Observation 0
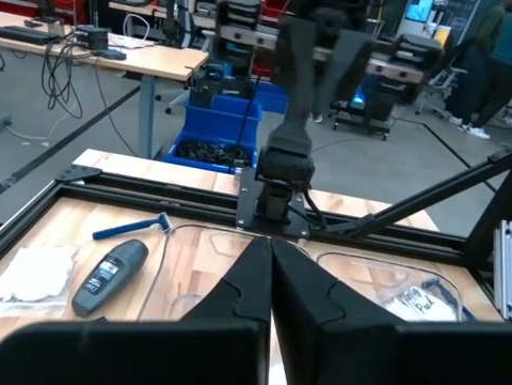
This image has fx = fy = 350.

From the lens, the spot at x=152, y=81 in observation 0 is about 199 centimeters away.
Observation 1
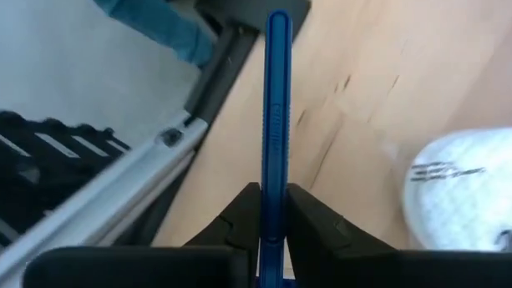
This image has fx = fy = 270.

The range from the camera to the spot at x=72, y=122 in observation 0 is 275 centimeters.
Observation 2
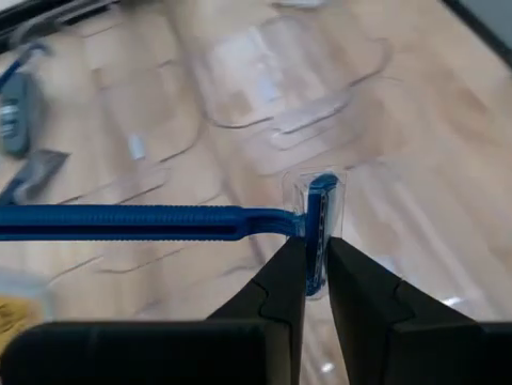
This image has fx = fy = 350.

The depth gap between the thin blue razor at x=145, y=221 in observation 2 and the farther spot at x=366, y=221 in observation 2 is 22 centimeters.
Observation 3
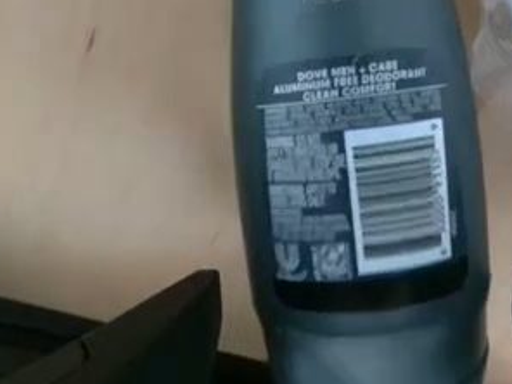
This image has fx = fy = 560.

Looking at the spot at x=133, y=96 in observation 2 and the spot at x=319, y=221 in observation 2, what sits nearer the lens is the spot at x=319, y=221 in observation 2.
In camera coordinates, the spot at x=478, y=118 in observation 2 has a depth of 36 centimeters.
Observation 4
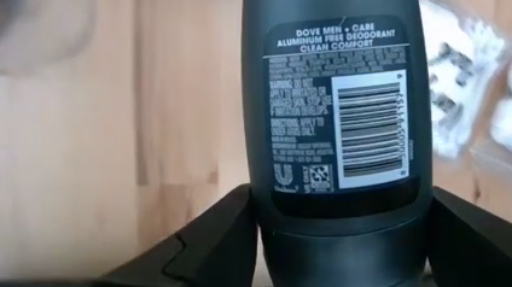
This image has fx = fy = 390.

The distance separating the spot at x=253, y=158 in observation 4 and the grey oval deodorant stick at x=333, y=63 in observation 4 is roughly 3 centimeters.
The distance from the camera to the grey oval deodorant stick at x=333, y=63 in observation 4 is 7 centimeters.
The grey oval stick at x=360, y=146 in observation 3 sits 8 centimeters from the camera.
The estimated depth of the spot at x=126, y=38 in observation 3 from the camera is 11 centimeters.
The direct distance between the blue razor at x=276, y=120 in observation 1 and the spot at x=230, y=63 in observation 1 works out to 7 centimeters.
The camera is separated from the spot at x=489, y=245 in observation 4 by 7 centimeters.
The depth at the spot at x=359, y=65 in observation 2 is 42 centimeters.
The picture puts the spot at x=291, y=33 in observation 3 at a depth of 8 centimeters.
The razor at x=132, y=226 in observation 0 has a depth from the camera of 53 centimeters.
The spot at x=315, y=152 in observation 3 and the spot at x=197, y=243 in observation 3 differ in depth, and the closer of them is the spot at x=315, y=152 in observation 3.
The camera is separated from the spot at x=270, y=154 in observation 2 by 39 centimeters.
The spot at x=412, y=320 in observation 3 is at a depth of 9 centimeters.
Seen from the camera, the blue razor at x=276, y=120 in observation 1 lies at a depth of 10 centimeters.
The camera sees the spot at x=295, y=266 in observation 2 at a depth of 8 centimeters.
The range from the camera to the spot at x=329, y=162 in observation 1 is 14 centimeters.
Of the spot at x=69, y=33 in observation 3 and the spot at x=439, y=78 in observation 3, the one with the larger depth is the spot at x=69, y=33 in observation 3.
